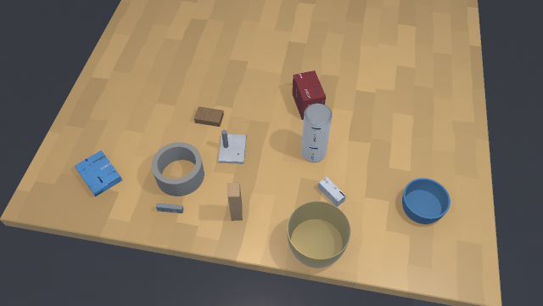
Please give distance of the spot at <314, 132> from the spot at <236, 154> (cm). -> 18.5
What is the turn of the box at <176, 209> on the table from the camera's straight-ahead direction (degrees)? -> 83
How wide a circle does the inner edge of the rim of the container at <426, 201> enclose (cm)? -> 8.1
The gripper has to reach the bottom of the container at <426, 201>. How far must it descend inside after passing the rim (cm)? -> 3.2
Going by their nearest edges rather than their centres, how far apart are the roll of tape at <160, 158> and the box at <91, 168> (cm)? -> 6.8
